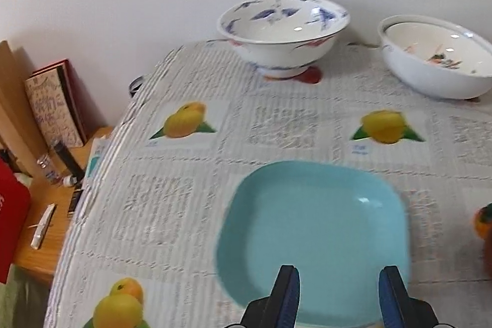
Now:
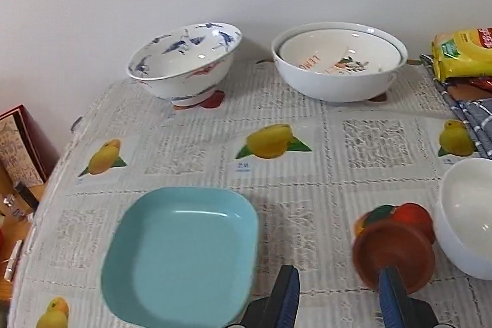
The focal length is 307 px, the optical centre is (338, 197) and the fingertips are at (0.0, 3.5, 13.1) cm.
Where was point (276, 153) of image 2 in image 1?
[392, 139]
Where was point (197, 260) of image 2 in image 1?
[329, 243]
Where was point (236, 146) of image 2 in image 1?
[350, 126]
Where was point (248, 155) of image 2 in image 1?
[364, 137]
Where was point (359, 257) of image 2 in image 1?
out of view
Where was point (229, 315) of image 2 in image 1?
[368, 304]
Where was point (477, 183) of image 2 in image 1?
out of view
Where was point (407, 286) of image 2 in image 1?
out of view
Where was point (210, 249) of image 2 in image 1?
[343, 233]
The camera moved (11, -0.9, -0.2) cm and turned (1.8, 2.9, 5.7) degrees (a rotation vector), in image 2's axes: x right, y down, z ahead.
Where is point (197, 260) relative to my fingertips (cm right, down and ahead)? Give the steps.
Same point in image 1: (329, 243)
Lens distortion: too large to triangulate
Depth by eye: about 25.6 cm
Right of the camera: about -12.8 cm
Down from the camera: about 5.7 cm
Offset = (right, down, depth) - fingertips = (-12.8, 5.7, 25.6) - (0.0, 3.5, 13.1) = (-12.8, 2.2, 12.5) cm
Is that point where the fingertips would close? no
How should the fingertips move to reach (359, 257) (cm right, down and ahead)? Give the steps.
Same point in image 1: out of view, so can't triangulate
Depth by eye: about 25.4 cm
Right of the camera = (x - centre x) * depth / focal length = (359 - 338) * 25.4 / 307 = 1.7 cm
Down from the camera = (y - centre y) * depth / focal length = (257 - 197) * 25.4 / 307 = 5.0 cm
Offset = (right, down, depth) - fingertips = (1.7, 5.0, 25.4) - (0.0, 3.5, 13.1) = (1.7, 1.5, 12.3) cm
Is that point where the fingertips would close? no
